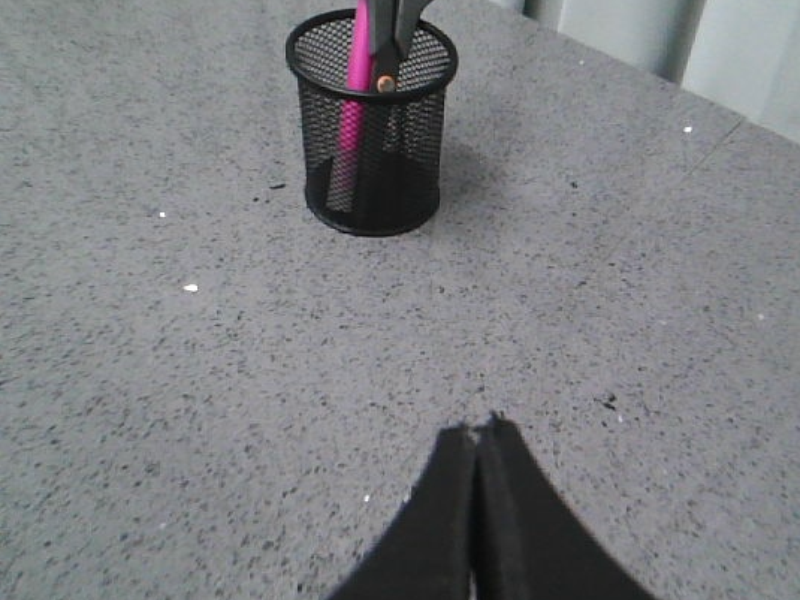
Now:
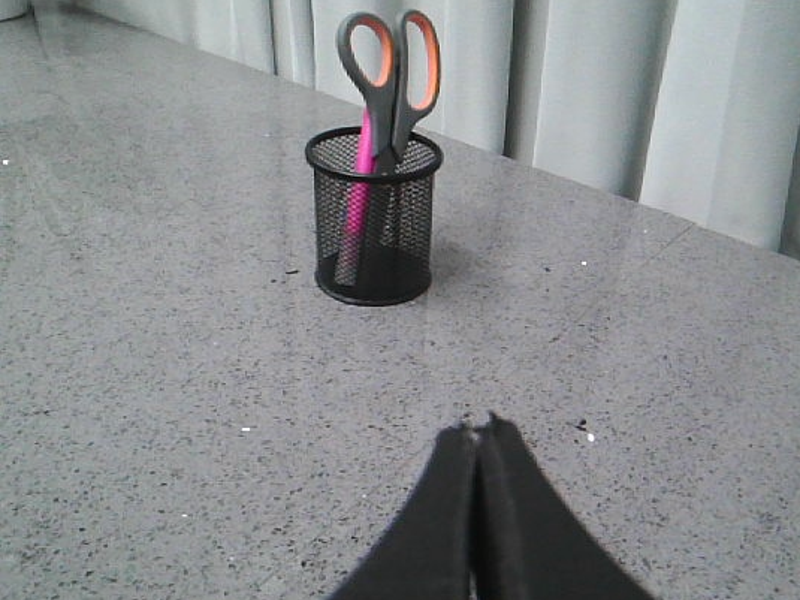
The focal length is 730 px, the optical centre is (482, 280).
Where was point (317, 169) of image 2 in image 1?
[301, 80]
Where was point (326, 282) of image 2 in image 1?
[317, 203]
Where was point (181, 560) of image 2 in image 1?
[162, 584]
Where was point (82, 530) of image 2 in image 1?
[48, 545]
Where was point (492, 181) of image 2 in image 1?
[511, 54]
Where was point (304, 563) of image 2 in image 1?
[300, 587]
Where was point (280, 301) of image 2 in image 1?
[264, 228]
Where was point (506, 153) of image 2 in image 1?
[527, 10]
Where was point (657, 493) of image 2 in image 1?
[693, 492]
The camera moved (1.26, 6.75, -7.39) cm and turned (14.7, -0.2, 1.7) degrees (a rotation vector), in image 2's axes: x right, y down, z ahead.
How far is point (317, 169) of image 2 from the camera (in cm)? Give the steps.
Same point in image 1: (301, 80)
Lens distortion: small
Without the rotation = (301, 80) rotated by (-14.7, 0.2, -1.7) degrees = (307, 277)
Disparity in y = 277 - 169 = 108 px
Pixels from centre = 277 - 280 = -3 px
Depth = (focal length * move down - pixels from centre * move ahead) / disparity = (730 * 6.75 - (-3) * (-7.39)) / 108 = (4927.5 - 22.17) / 108 = 4905.33 / 108 = 45.4 cm
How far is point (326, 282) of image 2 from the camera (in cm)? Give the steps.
Same point in image 1: (317, 203)
Lens distortion: small
Without the rotation = (317, 203) rotated by (-14.7, 0.2, -1.7) degrees = (319, 396)
Disparity in y = 396 - 282 = 114 px
Pixels from centre = 396 - 280 = 116 px
Depth = (focal length * move down - pixels from centre * move ahead) / disparity = (730 * 6.75 - 116 * (-7.39)) / 114 = (4927.5 - (-857.24)) / 114 = 5784.74 / 114 = 50.7 cm
